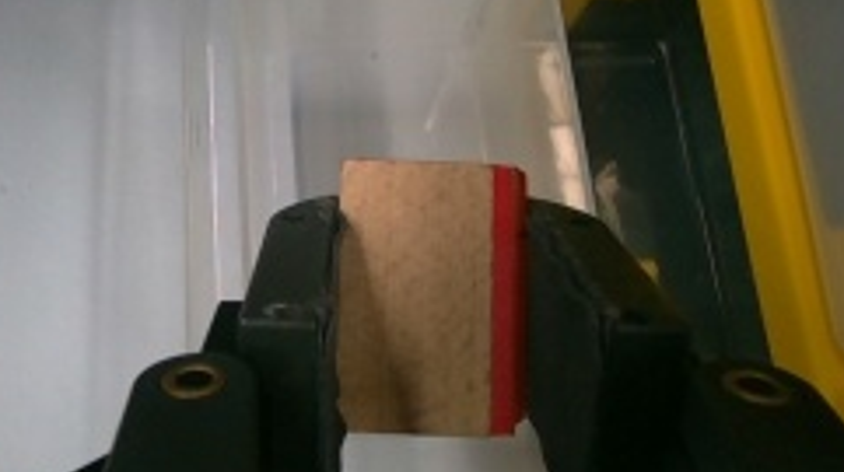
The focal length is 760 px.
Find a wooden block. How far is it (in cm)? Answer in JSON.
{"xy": [432, 211], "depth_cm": 8.2}
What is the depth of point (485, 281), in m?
0.08
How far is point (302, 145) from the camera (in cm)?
25.6
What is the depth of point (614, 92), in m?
0.24
